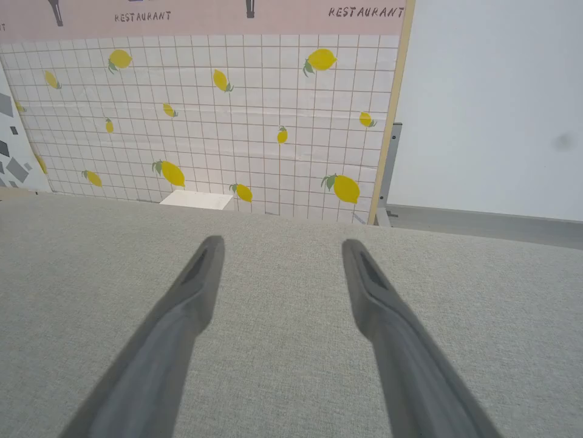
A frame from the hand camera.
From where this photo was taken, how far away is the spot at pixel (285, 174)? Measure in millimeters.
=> The spot at pixel (285, 174) sits about 951 millimeters away.
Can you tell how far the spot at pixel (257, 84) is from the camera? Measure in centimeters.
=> Roughly 82.9 centimeters from the viewpoint.
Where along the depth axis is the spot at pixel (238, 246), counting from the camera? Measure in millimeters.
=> Roughly 381 millimeters from the viewpoint.
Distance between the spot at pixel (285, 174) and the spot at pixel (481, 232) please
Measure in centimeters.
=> Straight line: 76.5 centimeters.
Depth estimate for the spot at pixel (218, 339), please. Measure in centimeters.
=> Maybe 25.7 centimeters.
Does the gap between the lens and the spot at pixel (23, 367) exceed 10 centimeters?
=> yep
